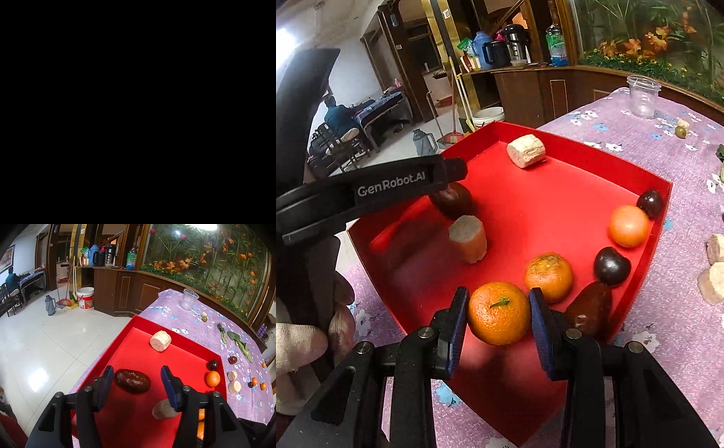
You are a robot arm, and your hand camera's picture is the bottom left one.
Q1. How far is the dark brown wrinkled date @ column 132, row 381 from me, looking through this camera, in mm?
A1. 130 mm

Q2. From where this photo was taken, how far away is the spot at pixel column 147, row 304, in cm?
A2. 142.0 cm

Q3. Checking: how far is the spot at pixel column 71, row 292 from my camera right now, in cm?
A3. 159.5 cm

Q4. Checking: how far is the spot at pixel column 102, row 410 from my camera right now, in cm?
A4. 11.3 cm

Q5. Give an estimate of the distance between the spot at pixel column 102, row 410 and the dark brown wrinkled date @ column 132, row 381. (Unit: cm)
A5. 6.0 cm

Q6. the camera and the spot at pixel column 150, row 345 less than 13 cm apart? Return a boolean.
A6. false

